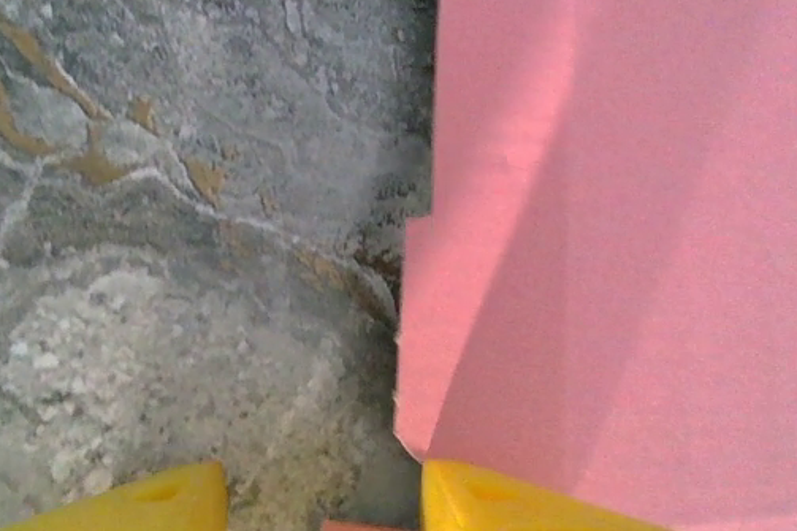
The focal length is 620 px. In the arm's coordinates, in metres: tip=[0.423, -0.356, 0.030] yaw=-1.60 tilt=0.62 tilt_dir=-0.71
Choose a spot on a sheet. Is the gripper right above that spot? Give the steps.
Sheet: pixel (606, 167)
Spot straight below the gripper: (301, 481)
Gap right in the image ~ 0.052 m
Gap up in the image ~ 0.053 m
Image right, in the arm's axes = (cos(yaw), sin(yaw)) = (cos(-1.60), sin(-1.60)) = (-0.029, -1.000)
Image up, in the arm's axes = (-sin(yaw), cos(yaw)) = (1.000, -0.029)
Move = gap right * image right + gap up * image up = 0.052 * (-0.029, -1.000) + 0.053 * (1.000, -0.029) = (0.051, -0.054) m
Goal = tip + move = (0.423, -0.356) + (0.051, -0.054) = (0.474, -0.410) m
Distance to move = sqrt(0.051**2 + (-0.054)**2) = 0.074 m
Lined up (within 0.02 m)? 0.074 >= 0.02, so no
